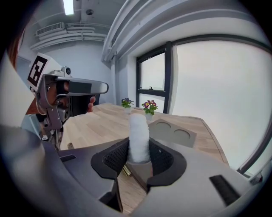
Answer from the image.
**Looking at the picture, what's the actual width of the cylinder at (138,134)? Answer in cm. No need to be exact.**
My estimate is 3 centimeters.

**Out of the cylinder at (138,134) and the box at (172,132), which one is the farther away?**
The box is further.

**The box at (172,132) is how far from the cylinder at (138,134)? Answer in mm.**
Straight line: 250 millimeters.

